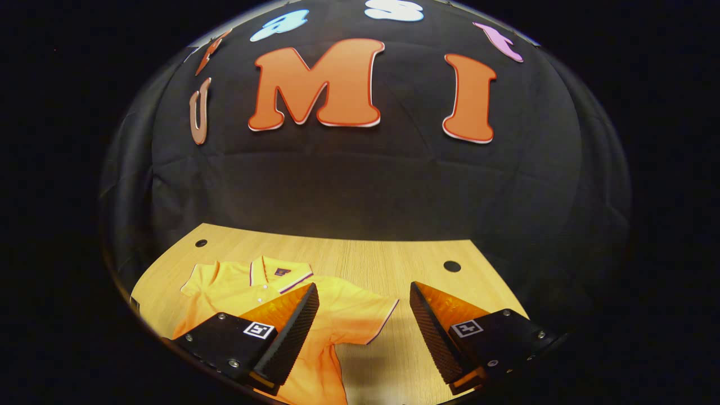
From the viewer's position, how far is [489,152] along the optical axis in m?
0.388

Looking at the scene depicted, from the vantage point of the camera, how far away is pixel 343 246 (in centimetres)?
53.2

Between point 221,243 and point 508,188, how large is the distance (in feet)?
3.209

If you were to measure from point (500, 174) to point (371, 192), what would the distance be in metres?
0.406

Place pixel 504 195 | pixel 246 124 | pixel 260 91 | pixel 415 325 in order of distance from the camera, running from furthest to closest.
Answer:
pixel 504 195, pixel 246 124, pixel 260 91, pixel 415 325

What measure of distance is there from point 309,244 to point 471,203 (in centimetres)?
52.3

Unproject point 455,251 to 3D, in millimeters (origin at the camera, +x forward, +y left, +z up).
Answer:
(505, -301, -159)

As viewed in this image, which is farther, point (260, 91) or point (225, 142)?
point (225, 142)

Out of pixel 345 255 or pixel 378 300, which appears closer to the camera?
pixel 378 300

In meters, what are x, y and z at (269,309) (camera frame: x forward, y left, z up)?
(0.088, 0.059, -0.075)

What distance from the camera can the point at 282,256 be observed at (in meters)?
0.455

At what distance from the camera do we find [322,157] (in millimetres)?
432

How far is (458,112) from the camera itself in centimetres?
34.1

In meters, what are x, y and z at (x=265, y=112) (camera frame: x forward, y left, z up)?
(0.356, 0.246, 0.278)

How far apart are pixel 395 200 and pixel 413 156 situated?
14.6cm

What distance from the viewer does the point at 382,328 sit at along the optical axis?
10.17 inches

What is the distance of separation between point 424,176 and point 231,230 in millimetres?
696

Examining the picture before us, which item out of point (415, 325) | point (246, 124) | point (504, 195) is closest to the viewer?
point (415, 325)

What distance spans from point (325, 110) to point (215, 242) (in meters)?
0.583

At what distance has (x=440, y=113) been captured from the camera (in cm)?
35.1

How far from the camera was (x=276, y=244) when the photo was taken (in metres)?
0.506

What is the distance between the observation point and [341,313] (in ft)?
0.958

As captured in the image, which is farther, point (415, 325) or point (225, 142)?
point (225, 142)
